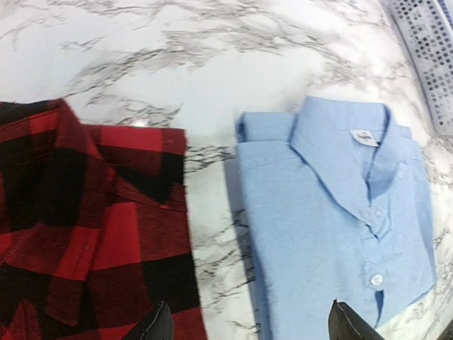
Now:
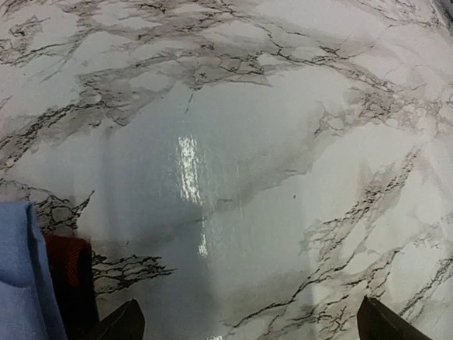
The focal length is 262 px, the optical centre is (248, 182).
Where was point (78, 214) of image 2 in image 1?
[171, 118]
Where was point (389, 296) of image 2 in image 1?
hidden
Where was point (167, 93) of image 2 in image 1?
[225, 52]
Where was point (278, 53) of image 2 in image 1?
[285, 37]
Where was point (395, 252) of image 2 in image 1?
hidden
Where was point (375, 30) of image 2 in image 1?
[340, 27]
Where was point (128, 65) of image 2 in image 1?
[198, 31]
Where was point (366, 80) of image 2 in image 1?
[334, 58]
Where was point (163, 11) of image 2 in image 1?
[214, 0]
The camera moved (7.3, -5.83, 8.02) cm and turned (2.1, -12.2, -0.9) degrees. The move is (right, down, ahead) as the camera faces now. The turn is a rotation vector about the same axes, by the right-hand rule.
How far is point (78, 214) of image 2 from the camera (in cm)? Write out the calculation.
In image 1: (171, 118)
Lens distortion: too large to triangulate
Depth by eye ≈ 11.7 cm
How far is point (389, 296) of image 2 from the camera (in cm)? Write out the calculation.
In image 1: hidden, so can't triangulate
Depth by eye ≈ 15.5 cm
